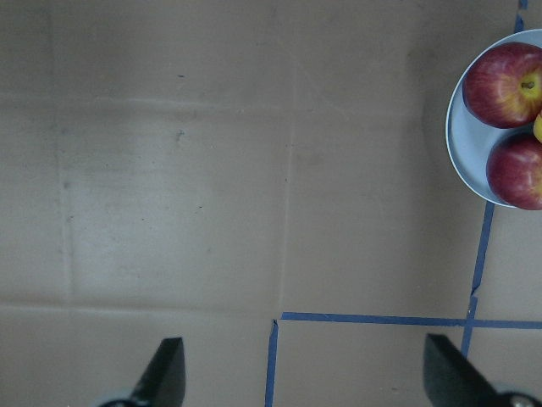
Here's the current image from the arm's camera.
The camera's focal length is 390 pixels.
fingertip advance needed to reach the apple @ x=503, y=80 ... 21 centimetres.
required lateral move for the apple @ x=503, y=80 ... Right.
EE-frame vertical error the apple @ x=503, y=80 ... Up: 15 centimetres.
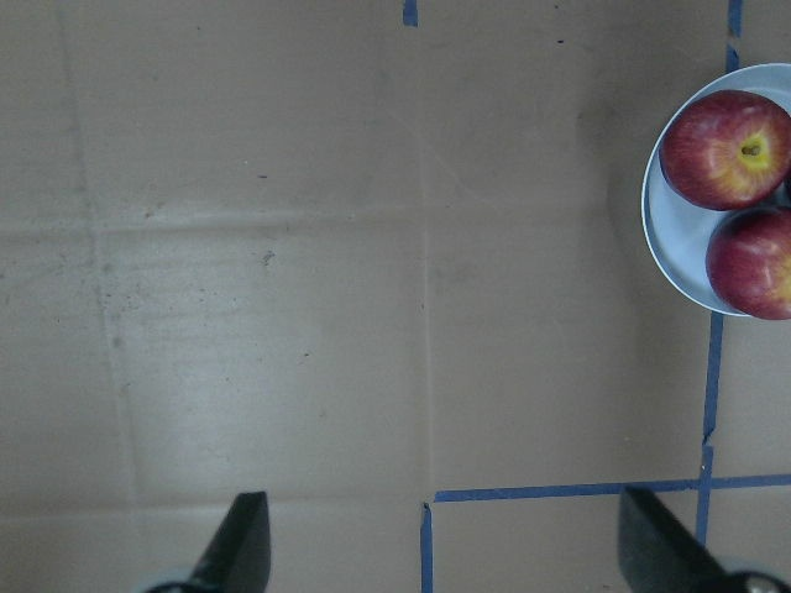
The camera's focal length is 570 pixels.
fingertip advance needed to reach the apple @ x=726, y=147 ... 22 centimetres.
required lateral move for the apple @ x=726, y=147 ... Right.
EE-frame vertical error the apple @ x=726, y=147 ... Up: 13 centimetres.
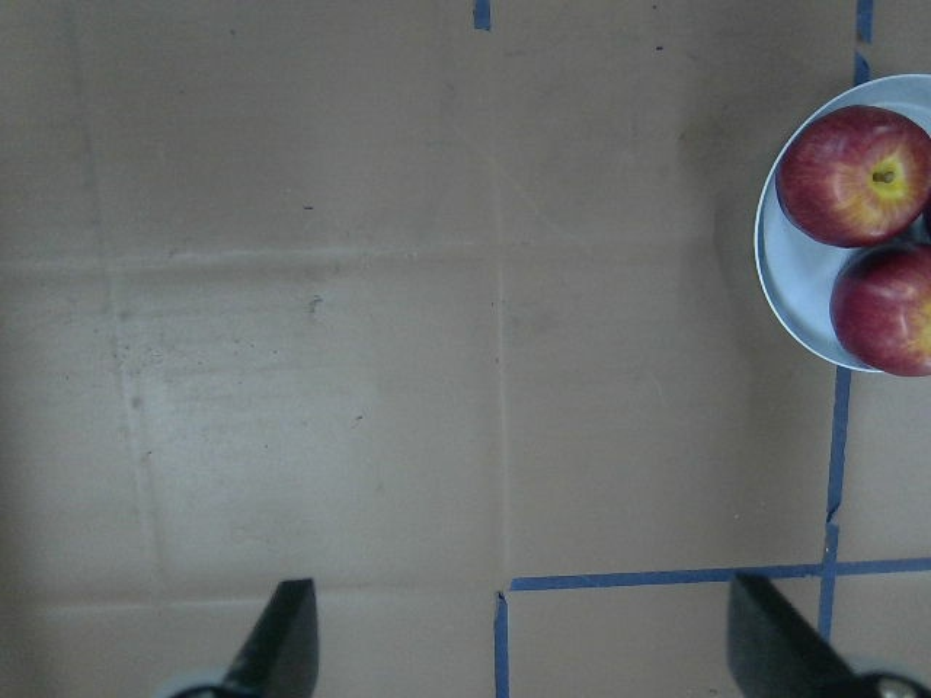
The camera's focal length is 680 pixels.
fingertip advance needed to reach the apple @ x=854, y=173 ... 22 centimetres.
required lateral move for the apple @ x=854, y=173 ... Right.
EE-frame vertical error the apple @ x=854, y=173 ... Up: 13 centimetres.
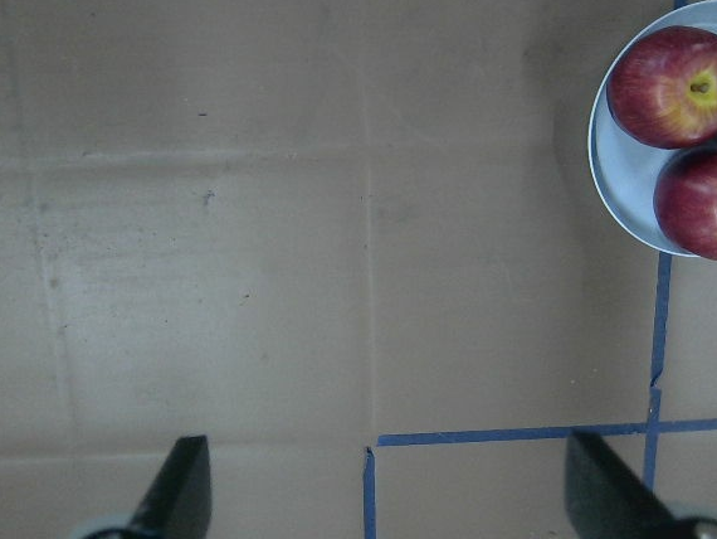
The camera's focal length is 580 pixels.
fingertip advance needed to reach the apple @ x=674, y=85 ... 22 centimetres.
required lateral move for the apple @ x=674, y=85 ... Right.
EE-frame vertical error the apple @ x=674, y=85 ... Up: 13 centimetres.
